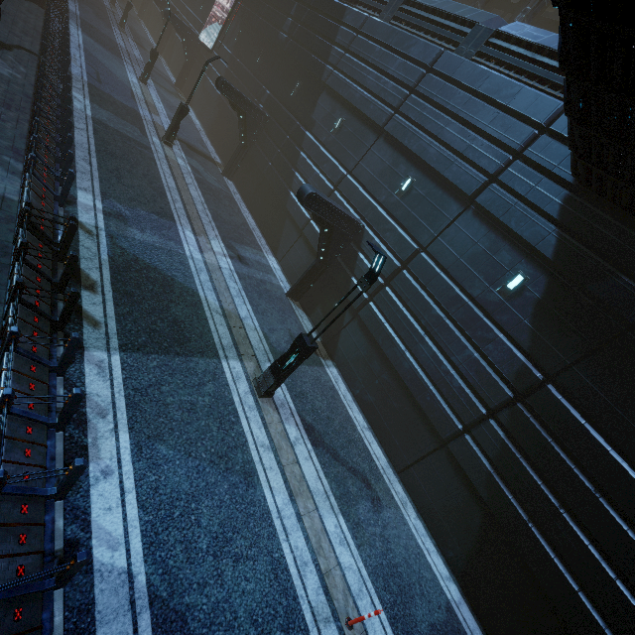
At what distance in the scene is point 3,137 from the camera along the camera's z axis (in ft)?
33.4

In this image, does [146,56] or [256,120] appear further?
[146,56]

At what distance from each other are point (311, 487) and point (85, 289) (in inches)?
314

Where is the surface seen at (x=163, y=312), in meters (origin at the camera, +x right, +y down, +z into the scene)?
(-4.63, -0.16, 9.53)

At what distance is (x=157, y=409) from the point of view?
731 cm

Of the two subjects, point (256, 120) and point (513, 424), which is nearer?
point (513, 424)

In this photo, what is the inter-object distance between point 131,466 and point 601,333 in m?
11.8

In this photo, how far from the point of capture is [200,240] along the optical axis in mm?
13914

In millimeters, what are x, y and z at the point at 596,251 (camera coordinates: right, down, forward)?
(7759, -1833, 8820)

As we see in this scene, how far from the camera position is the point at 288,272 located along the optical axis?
1731 centimetres

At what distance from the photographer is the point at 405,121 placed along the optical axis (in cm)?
1366

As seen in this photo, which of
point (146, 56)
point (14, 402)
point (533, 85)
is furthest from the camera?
point (146, 56)

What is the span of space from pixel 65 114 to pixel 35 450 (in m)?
12.7

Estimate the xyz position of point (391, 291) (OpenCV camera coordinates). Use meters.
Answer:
(2.99, -1.06, 12.86)

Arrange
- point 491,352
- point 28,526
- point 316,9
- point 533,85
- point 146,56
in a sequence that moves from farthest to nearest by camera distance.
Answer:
1. point 146,56
2. point 316,9
3. point 533,85
4. point 491,352
5. point 28,526

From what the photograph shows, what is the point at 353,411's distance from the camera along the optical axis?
12609 millimetres

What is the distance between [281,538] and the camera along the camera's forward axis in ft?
23.4

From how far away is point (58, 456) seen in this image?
550 cm

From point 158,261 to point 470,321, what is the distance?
10857 mm

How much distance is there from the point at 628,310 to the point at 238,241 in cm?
1511

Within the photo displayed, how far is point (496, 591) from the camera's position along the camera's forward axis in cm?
916

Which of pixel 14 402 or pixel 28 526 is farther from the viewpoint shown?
pixel 14 402

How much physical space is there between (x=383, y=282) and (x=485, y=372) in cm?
514
